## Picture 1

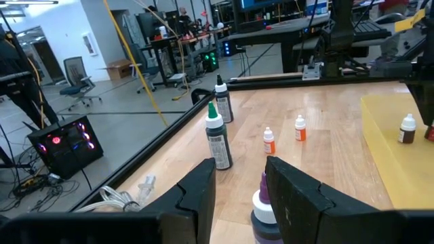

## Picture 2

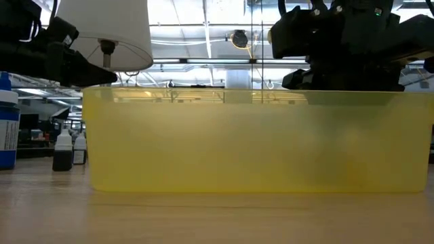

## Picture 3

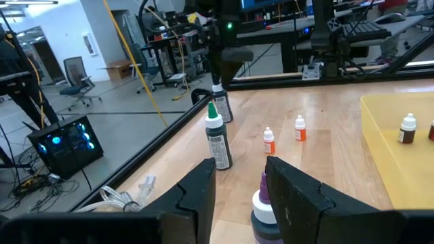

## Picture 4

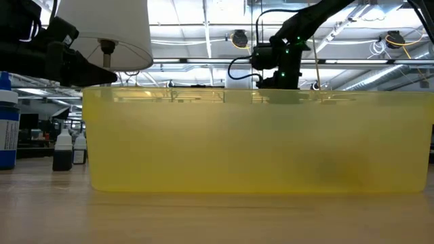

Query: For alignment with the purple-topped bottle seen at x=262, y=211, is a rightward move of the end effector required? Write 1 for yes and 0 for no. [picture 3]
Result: 1
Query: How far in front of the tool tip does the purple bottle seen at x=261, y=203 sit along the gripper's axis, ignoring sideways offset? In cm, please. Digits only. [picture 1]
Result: 7.9
